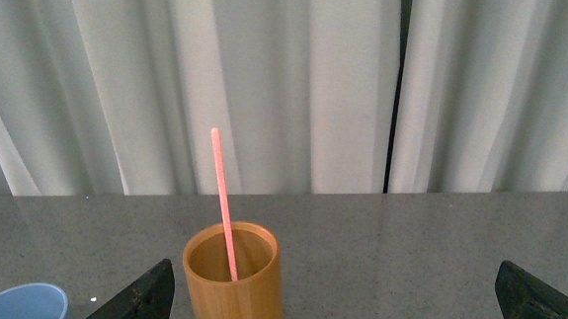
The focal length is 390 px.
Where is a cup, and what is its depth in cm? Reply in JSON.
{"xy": [238, 313], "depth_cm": 31.5}
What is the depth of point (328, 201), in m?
0.63
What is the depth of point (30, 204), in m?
0.63
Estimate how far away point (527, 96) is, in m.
0.61
